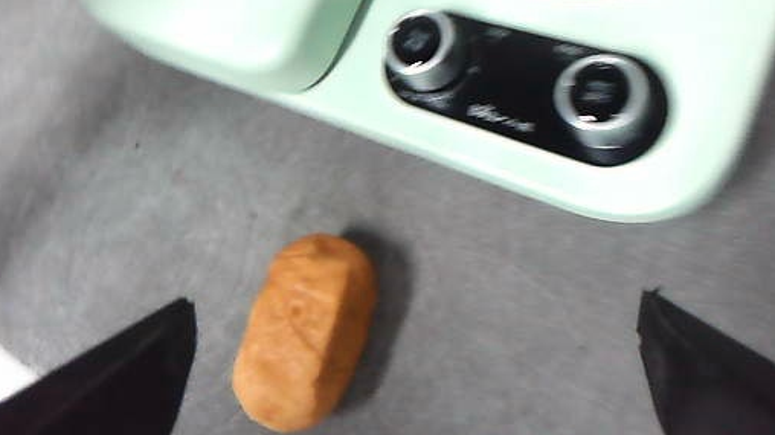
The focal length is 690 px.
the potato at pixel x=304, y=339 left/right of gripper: Left
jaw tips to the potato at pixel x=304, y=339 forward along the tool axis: 15.9 centimetres
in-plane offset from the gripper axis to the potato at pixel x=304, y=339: 5.2 centimetres left / 12.2 centimetres down
